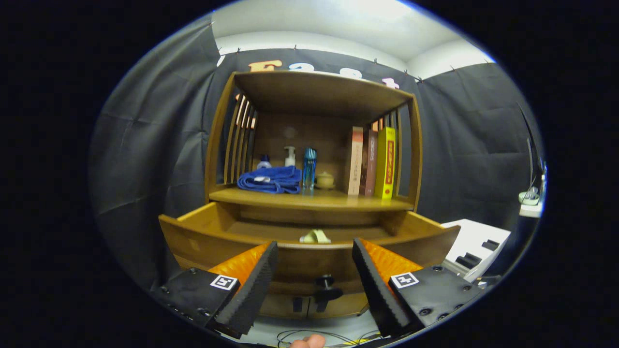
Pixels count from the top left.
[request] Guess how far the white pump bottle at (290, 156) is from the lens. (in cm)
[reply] I'd estimate 68.2 cm.
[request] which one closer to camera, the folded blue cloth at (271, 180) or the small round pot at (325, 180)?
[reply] The folded blue cloth, it seems.
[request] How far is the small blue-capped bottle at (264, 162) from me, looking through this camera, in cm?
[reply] I'd say 66.6 cm.
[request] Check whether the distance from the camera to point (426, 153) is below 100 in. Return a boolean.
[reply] True
